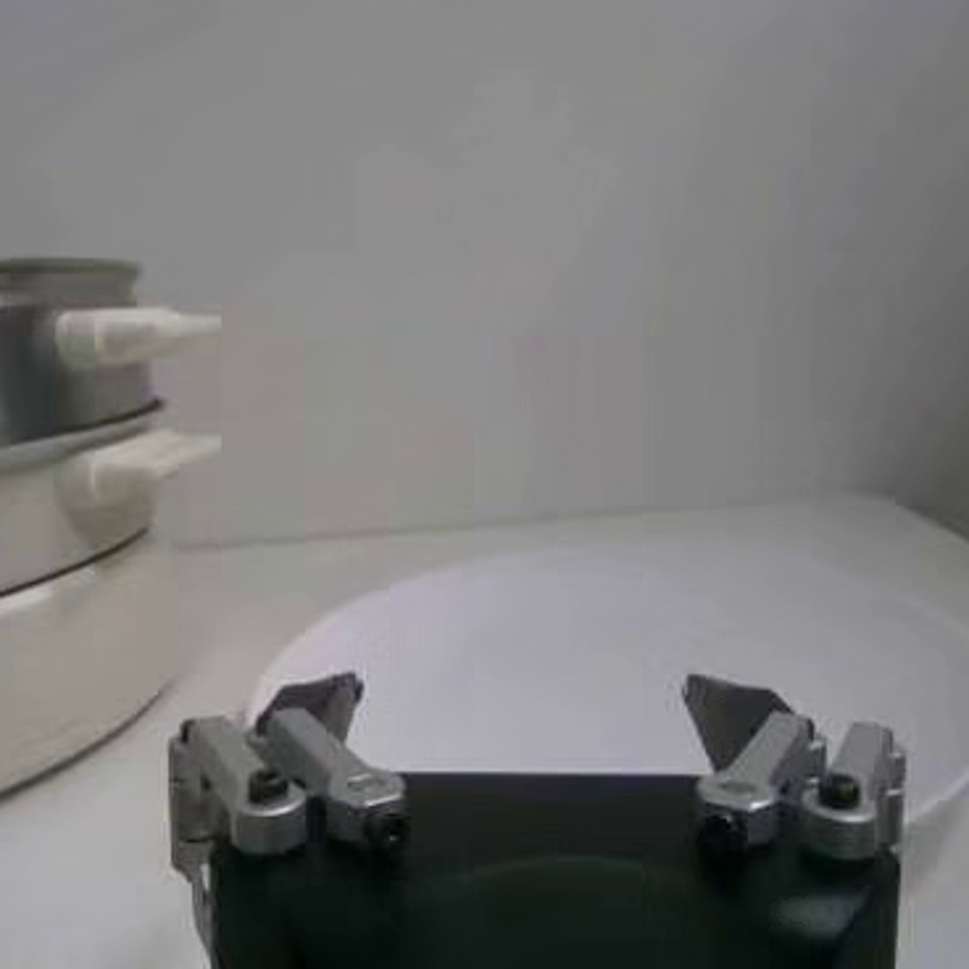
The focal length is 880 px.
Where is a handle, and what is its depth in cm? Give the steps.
Position in the image: (125, 335)
Opposite edges: (56, 339), (190, 339)
Apparent size = 190 − 56 = 134 px
Real size ≈ 5.4 cm
Depth = focal length × real size / apparent size = 880 × 5.4 / 134 = 35.5 cm
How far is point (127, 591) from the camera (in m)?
0.412
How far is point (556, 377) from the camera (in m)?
0.711
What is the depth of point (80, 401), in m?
0.374
